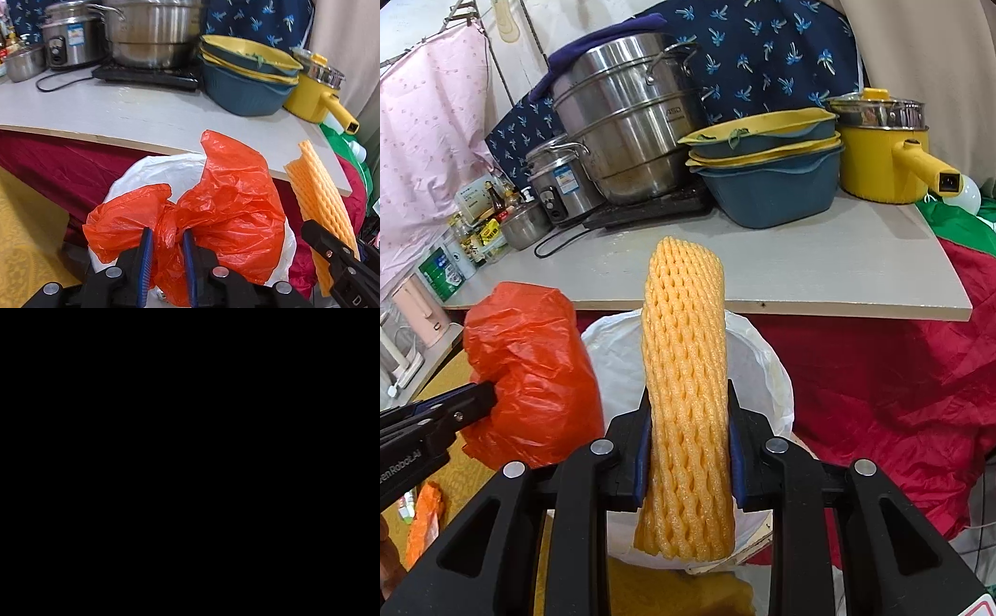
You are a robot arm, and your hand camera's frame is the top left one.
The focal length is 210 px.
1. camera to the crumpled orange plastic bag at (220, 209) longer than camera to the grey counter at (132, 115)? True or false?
False
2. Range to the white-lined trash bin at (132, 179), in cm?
27.2 cm from the camera.
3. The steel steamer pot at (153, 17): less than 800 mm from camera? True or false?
True
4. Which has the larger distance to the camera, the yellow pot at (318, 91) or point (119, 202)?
the yellow pot at (318, 91)
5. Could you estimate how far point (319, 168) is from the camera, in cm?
Maybe 15.2 cm.
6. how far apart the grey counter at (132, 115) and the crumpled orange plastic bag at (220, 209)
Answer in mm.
Approximately 321 mm.
